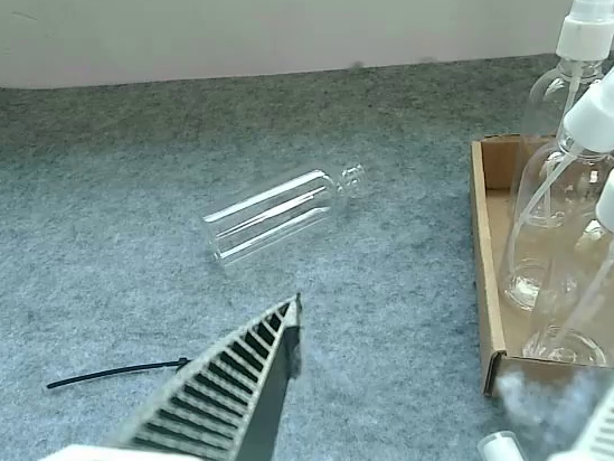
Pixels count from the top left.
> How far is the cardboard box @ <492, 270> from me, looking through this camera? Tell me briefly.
Depth: 9.5 inches.
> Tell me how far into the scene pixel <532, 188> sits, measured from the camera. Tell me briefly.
Estimated at 9.8 inches.
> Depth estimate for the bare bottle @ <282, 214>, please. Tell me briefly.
Close to 13.7 inches.
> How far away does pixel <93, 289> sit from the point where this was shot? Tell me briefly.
Close to 12.8 inches.
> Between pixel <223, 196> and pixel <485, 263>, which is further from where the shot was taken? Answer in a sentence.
My answer is pixel <223, 196>.
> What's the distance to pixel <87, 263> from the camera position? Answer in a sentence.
I'd estimate 13.5 inches.
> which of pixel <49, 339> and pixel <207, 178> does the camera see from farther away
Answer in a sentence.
Pixel <207, 178> is the farther one.
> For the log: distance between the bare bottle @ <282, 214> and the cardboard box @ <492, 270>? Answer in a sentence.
I get 6.1 inches.
